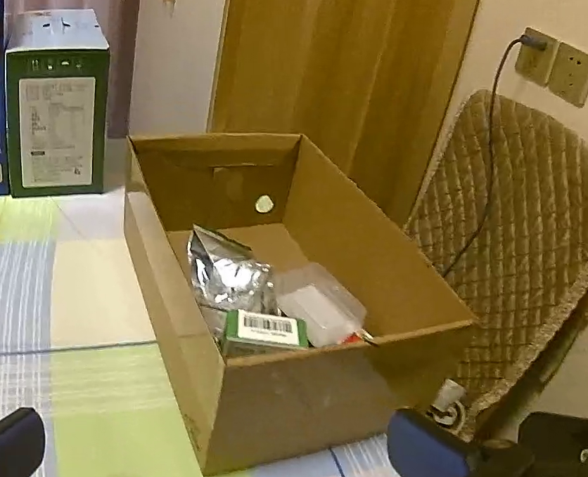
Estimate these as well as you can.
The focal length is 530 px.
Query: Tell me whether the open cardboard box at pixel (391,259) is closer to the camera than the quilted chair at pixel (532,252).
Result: yes
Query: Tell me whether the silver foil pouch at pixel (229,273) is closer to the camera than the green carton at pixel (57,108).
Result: yes
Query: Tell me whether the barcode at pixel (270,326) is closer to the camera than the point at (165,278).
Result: yes
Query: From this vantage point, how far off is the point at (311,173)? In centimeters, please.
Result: approximately 62 centimeters
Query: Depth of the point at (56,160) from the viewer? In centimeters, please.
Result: approximately 62 centimeters
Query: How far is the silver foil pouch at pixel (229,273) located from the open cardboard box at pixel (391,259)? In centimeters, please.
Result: approximately 15 centimeters
